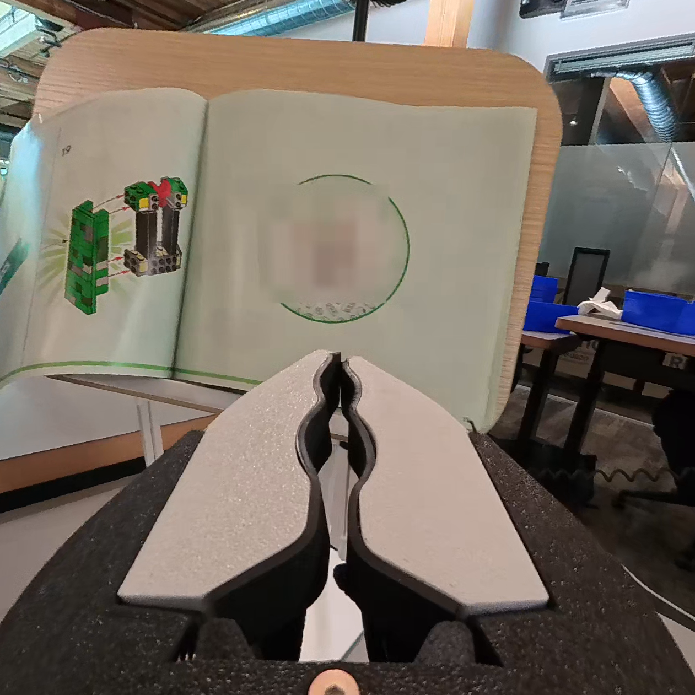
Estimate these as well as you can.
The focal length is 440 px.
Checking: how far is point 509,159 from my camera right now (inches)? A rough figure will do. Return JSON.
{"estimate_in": 10}
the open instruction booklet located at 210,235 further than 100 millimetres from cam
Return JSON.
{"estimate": true}
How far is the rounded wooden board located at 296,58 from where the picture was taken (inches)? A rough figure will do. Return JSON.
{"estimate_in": 11}
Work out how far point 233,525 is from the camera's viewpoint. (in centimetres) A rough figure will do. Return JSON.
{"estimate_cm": 7}
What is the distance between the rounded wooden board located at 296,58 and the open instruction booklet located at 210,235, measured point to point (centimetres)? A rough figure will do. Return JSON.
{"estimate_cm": 12}
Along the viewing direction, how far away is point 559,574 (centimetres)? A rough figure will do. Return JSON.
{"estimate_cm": 6}
